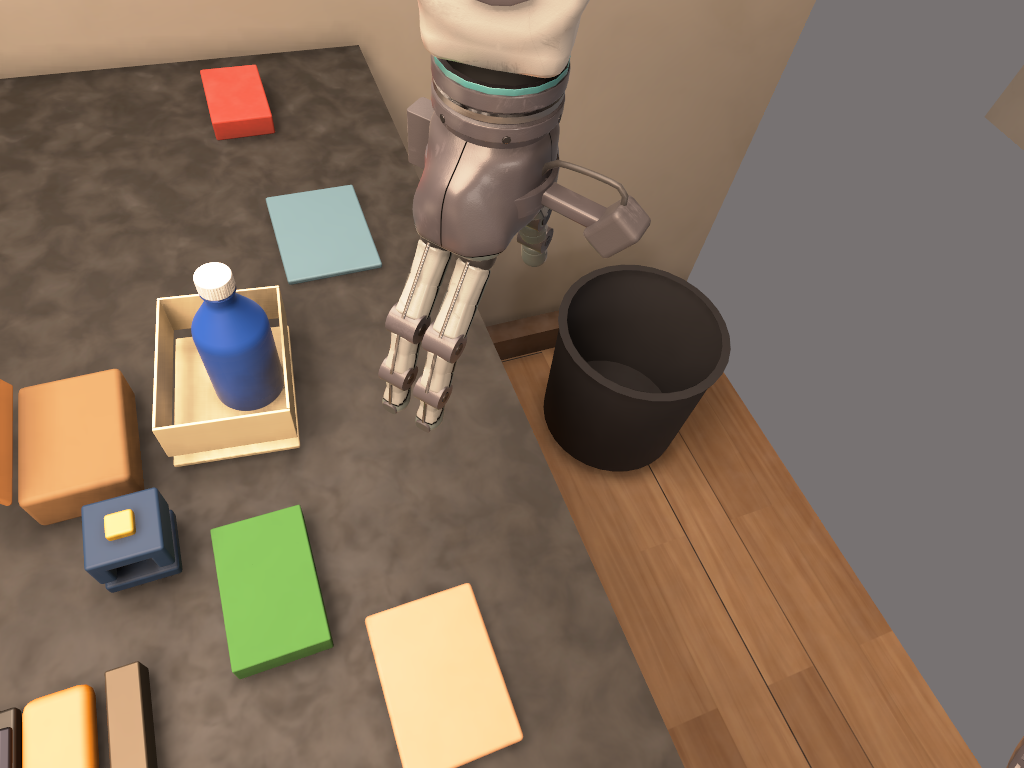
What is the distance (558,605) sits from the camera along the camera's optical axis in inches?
25.43

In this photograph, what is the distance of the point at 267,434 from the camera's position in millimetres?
670

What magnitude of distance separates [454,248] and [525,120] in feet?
0.223

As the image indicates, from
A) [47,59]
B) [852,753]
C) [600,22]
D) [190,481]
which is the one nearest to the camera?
[190,481]

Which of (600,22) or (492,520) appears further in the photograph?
(600,22)

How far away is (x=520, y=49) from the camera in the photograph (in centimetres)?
25.8

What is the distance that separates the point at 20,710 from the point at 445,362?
0.481 metres

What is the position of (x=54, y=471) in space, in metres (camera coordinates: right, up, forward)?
(-0.407, -0.078, 0.614)

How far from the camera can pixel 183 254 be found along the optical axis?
83.9cm

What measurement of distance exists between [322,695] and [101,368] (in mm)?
424

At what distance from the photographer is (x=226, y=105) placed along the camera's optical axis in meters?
0.963

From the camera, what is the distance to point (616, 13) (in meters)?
1.265

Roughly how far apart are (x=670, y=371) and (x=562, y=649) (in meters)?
1.320

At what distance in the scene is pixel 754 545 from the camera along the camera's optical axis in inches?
67.47

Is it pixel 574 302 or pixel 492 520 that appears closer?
pixel 492 520

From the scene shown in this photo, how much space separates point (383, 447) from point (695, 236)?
144.0 cm

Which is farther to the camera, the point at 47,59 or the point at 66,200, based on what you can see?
the point at 47,59

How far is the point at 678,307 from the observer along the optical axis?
172.2 centimetres

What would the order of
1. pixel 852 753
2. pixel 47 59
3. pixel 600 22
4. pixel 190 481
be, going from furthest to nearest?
pixel 852 753
pixel 600 22
pixel 47 59
pixel 190 481

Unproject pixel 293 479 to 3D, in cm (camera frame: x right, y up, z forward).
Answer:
(-21.8, -9.5, 68.8)

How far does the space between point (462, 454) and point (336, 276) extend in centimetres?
28.9

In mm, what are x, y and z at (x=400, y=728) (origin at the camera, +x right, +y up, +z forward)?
(-91, -281, 564)

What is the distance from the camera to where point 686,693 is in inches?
58.91
